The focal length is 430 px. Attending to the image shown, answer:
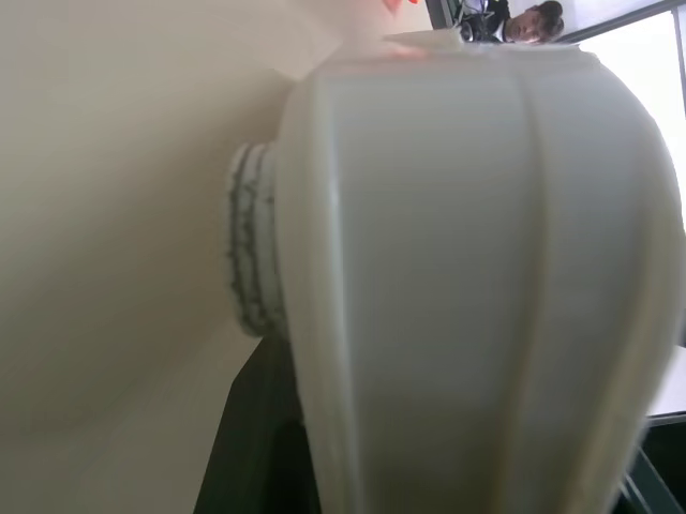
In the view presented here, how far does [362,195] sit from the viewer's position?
43 mm

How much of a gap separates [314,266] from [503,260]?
23 millimetres

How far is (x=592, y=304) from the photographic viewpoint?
44mm

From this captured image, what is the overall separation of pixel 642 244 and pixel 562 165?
0.011m

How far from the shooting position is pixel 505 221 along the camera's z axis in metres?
0.047

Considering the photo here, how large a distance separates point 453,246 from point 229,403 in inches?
1.70

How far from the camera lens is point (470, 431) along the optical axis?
5.5 centimetres

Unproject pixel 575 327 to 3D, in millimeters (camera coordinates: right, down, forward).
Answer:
(26, 8, 47)

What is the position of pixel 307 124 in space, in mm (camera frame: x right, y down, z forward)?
(-4, -15, 47)

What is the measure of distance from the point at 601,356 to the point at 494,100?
1.22 inches

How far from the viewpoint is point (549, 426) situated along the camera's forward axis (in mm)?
53

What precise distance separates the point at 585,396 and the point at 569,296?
0.015 m

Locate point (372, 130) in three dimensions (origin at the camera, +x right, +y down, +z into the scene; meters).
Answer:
(0.003, -0.014, 0.045)

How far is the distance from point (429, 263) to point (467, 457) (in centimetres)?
2.8

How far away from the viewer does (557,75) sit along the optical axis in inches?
1.91

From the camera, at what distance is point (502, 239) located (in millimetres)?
49

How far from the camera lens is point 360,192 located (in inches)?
1.67

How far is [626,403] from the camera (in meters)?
0.044
